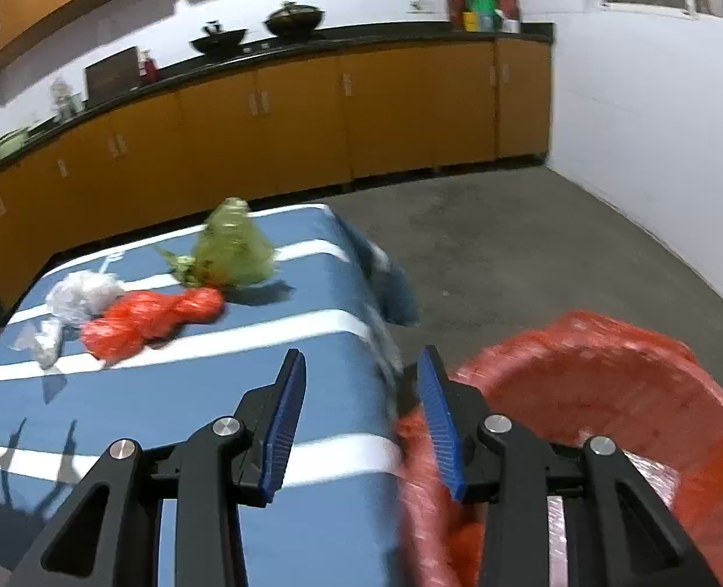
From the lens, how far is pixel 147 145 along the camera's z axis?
4.538 feet

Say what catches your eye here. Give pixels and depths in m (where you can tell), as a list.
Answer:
- dark counter (348,39)
- red liner (625,412): 0.261 m
- crumpled clear plastic wad (82,296)
- red plastic bag (154,322): 0.299 m
- green bag (236,250): 0.312 m
- white wall (683,151)

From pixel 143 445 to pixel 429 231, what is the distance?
129.3 centimetres

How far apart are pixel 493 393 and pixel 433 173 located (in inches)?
70.04

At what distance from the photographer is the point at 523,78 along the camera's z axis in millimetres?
1474

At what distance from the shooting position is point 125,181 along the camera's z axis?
4.775ft

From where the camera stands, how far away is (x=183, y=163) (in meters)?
1.48

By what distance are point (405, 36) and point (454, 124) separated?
50.6 cm

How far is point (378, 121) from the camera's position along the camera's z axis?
154.3cm

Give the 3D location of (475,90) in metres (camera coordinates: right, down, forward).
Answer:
(0.568, -0.991, 1.503)

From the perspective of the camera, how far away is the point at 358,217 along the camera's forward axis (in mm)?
1540

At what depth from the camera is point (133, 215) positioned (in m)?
1.58

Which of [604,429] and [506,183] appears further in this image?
[506,183]

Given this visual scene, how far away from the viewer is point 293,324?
0.32 m

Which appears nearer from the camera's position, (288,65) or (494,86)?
(288,65)

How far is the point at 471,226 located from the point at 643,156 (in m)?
0.86

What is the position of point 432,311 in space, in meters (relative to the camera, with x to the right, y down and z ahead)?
(0.208, 0.053, 1.037)

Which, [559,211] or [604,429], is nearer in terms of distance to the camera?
[604,429]
